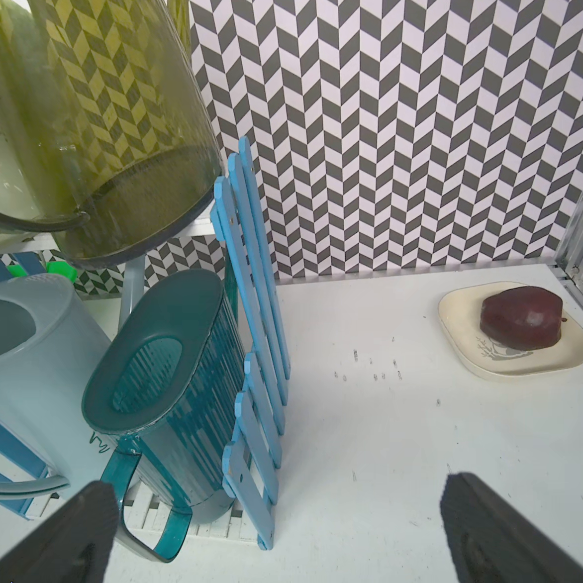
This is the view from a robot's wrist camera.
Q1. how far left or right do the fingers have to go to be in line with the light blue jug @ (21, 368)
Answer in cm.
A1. Left by 16.3cm.

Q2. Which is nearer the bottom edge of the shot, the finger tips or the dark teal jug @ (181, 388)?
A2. The finger tips.

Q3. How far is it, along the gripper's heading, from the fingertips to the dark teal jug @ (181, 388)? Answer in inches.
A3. About 4.7in.

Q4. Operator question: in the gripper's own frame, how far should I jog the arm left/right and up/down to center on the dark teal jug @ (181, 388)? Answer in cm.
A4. Left by 4.5cm and down by 7.4cm.

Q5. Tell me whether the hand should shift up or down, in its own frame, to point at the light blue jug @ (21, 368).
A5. Down.

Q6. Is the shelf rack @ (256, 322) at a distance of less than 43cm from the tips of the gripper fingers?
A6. Yes.

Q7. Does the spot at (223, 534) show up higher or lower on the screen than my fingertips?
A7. Lower.

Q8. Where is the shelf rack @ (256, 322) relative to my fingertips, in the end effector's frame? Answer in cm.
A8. Right by 0.9cm, down by 6.6cm and forward by 19.2cm.

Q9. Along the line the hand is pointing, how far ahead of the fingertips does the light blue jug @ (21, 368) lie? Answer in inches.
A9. About 5.1in.

